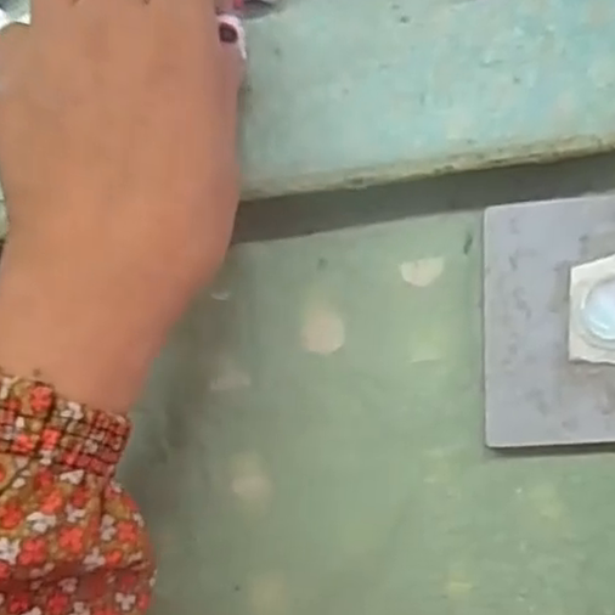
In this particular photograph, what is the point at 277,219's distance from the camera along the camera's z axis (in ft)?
1.171

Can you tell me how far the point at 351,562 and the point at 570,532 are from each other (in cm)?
9.2

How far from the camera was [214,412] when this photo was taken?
1.142 ft

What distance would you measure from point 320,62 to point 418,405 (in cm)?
14.9

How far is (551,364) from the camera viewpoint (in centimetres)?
32.6

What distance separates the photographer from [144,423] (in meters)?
0.348

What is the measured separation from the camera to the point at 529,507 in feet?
1.068

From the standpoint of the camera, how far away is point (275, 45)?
0.365m

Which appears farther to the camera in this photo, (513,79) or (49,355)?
(513,79)

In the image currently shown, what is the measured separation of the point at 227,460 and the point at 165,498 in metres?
0.032

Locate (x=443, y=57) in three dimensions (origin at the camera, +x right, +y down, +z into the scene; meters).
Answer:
(0.056, -0.099, 0.354)

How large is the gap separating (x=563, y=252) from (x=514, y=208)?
2.6 centimetres

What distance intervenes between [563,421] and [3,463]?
0.694ft

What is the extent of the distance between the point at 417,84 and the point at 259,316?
115mm

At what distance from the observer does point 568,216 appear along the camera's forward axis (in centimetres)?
33.2

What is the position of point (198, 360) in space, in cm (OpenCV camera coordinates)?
(-4.6, 2.5, 35.1)

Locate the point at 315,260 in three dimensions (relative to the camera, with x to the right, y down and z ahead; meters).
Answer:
(0.004, -0.017, 0.354)

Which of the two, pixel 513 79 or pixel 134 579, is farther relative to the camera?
pixel 513 79

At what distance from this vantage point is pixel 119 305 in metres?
0.258

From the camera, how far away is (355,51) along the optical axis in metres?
0.360
